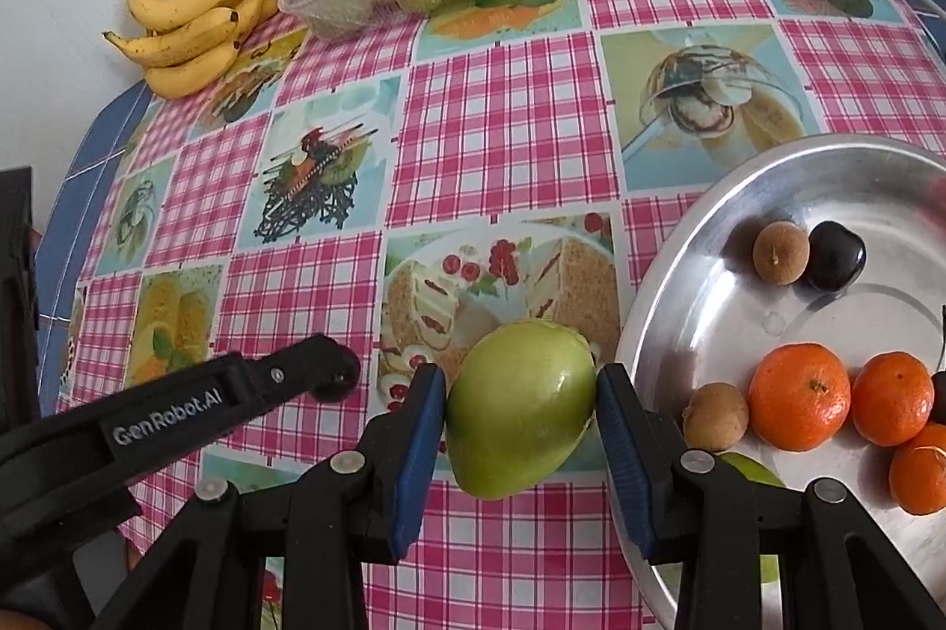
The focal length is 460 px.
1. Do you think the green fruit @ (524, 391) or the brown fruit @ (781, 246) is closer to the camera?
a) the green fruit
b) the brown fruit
a) the green fruit
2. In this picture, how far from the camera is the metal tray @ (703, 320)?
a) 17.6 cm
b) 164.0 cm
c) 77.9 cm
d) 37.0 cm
a) 17.6 cm
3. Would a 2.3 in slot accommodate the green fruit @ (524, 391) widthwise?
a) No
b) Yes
b) Yes
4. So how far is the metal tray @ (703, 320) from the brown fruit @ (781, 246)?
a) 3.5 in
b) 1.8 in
b) 1.8 in
